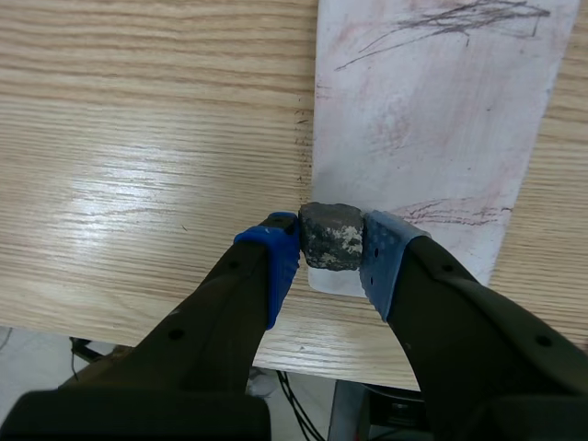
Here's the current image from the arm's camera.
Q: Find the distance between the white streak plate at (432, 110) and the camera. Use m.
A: 0.100
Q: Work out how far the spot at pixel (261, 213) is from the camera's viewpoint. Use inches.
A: 5.3
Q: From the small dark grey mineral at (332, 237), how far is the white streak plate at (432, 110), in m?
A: 0.051
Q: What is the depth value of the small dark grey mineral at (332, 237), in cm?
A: 12.6
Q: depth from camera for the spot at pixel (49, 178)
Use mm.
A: 143
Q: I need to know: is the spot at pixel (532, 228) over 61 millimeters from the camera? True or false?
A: true
